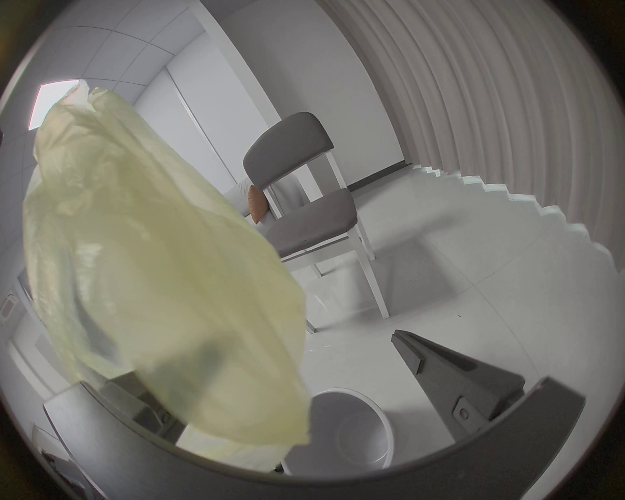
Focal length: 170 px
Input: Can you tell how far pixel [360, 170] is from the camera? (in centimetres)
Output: It's roughly 192.8cm from the lens.
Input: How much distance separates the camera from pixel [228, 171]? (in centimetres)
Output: Pixel [228, 171] sits about 192.6cm away.
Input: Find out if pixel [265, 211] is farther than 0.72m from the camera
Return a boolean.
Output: True
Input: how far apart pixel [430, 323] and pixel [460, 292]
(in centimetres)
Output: Looks like 17.4cm.
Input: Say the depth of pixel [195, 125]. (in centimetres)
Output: About 159.8cm from the camera.
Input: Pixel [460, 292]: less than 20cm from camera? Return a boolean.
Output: False
